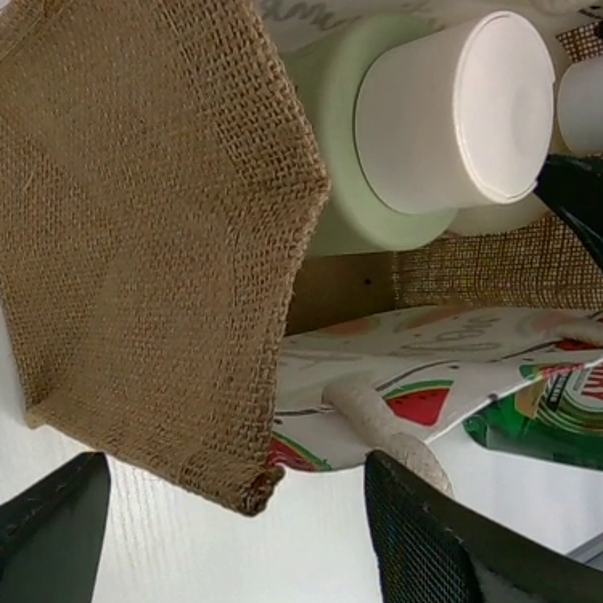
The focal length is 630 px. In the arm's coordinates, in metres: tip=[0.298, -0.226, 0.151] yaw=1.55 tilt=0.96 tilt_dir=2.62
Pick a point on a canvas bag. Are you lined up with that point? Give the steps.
Canvas bag: at (151, 184)
Where the gripper would land if lowered vertically: (50, 414)
Error right in the picture ~ -0.008 m (as if seen from straight overhead; perspective puts the point's pixel right of the landing spot)
Error up in the picture ~ 0.070 m
Picture right, in the arm's axes = (cos(yaw), sin(yaw)) = (cos(1.55), sin(1.55)) = (0.021, 1.000)
Picture up, in the arm's axes = (-sin(yaw), cos(yaw)) = (-1.000, 0.021)
Move = error right * picture right + error up * picture up = -0.008 * (0.021, 1.000) + 0.070 * (-1.000, 0.021) = (-0.070, -0.007) m
Target = tip + move = (0.298, -0.226) + (-0.070, -0.007) = (0.228, -0.233) m
Length of the move = sqrt((-0.070)**2 + (-0.007)**2) = 0.070 m
Lined up (within 0.02 m)? 0.070 >= 0.02, so no
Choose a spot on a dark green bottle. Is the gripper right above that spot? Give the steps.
Dark green bottle: at (598, 417)
Where the gripper would land if lowered vertically: (50, 414)
Error right in the picture ~ 0.282 m
Error up in the picture ~ -0.012 m
Picture right, in the arm's axes = (cos(yaw), sin(yaw)) = (cos(1.55), sin(1.55)) = (0.021, 1.000)
Picture up, in the arm's axes = (-sin(yaw), cos(yaw)) = (-1.000, 0.021)
Move = error right * picture right + error up * picture up = 0.282 * (0.021, 1.000) + (-0.012) * (-1.000, 0.021) = (0.018, 0.282) m
Target = tip + move = (0.298, -0.226) + (0.018, 0.282) = (0.316, 0.056) m
Length of the move = sqrt(0.018**2 + 0.282**2) = 0.283 m
Lined up (within 0.02 m)? 0.283 >= 0.02, so no
